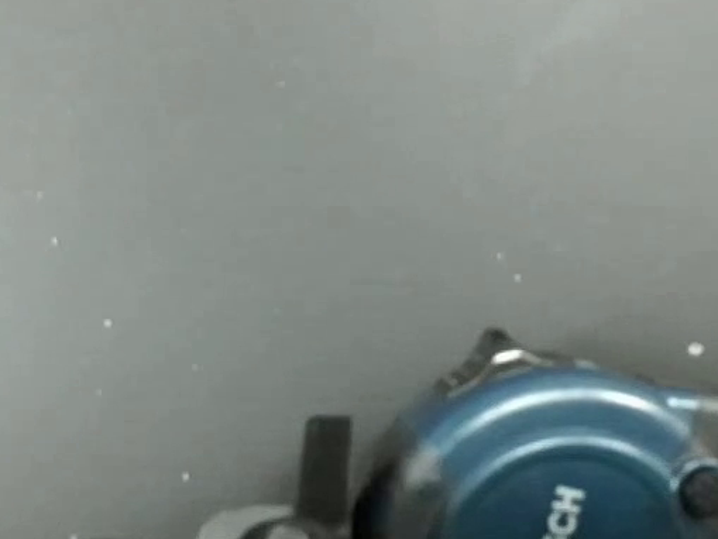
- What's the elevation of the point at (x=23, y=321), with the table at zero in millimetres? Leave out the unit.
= 0
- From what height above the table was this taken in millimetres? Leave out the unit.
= 192
